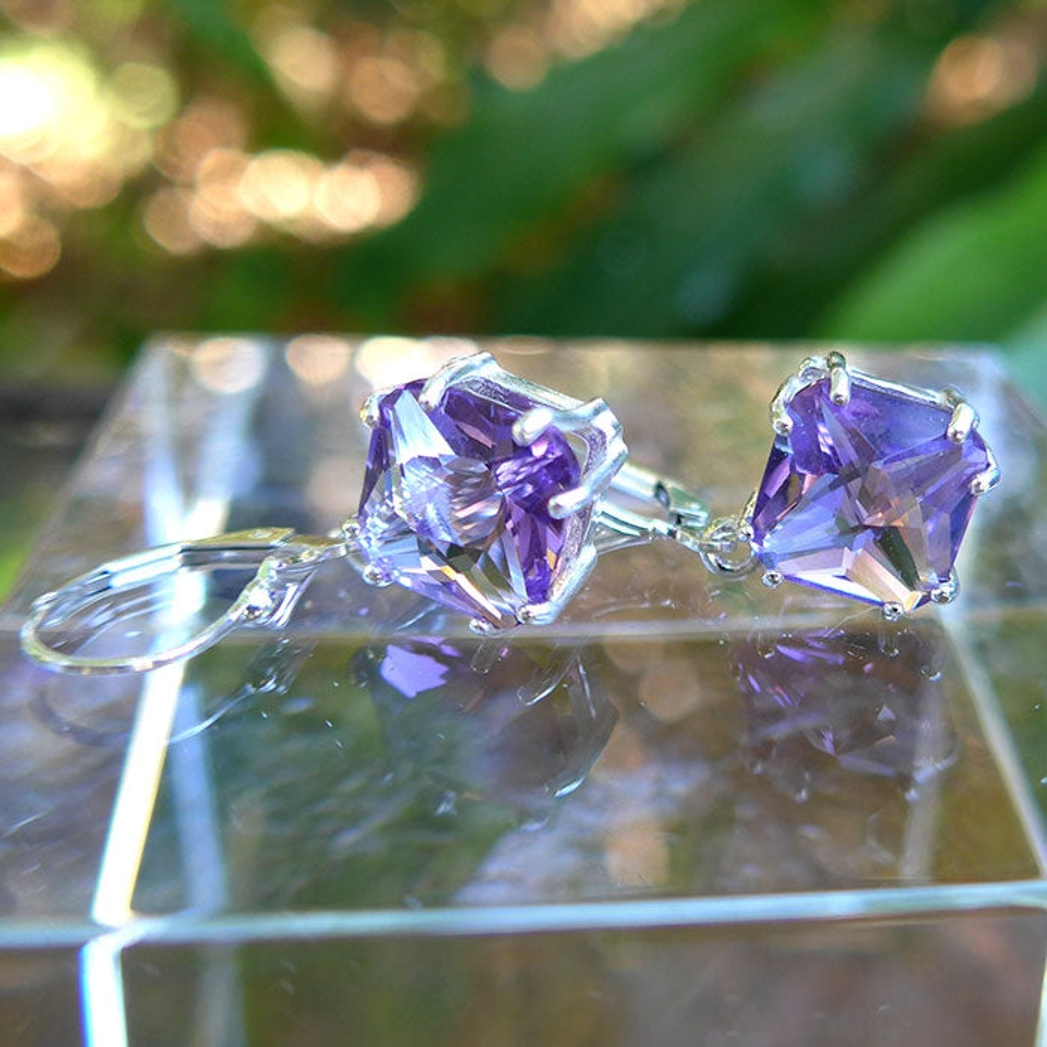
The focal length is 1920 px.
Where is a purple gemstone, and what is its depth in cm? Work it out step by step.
Location: (465, 501)
Opposite edges: (400, 388), (525, 603)
Size in the image = √((525 − 400)² + (603 − 388)²) = 249 px
Real size ≈ 1.1 cm
Depth = focal length × real size / size in the image = 1920 × 1.1 / 249 = 8.5 cm
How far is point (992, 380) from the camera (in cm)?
11.5
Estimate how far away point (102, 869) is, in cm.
7.4
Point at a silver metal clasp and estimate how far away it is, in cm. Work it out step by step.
Location: (168, 570)
Opposite edges: (21, 642), (344, 546)
Size in the image = √((344 − 21)² + (642 − 546)²) = 337 px
Real size ≈ 1.5 cm
Depth = focal length × real size / size in the image = 1920 × 1.5 / 337 = 8.5 cm
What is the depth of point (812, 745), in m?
0.080
